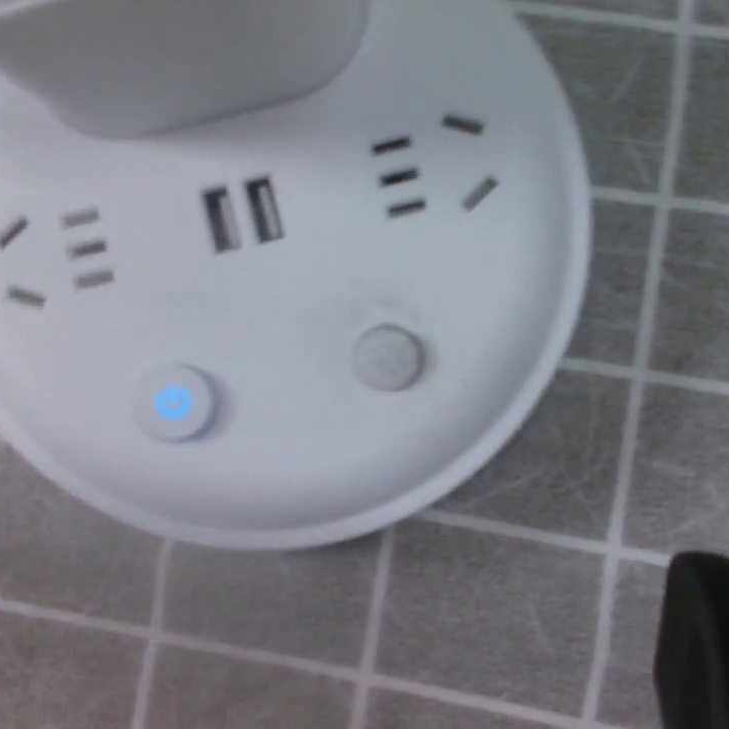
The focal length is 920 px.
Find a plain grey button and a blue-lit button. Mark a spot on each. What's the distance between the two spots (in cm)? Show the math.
Plain grey button: pixel (387, 355), depth: about 17.2 cm
Blue-lit button: pixel (174, 404), depth: about 17.3 cm
Gap in the image plane: about 4.1 cm
Depth gap = 17.3 - 17.2 = 0.1 cm
Total distance = sqrt(gap in the image plane^2 + depth gap^2) = sqrt(4.1^2 + 0.1^2) = 4.1 cm
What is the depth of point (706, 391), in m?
0.195
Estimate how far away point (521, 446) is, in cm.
19.8
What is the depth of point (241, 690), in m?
0.200
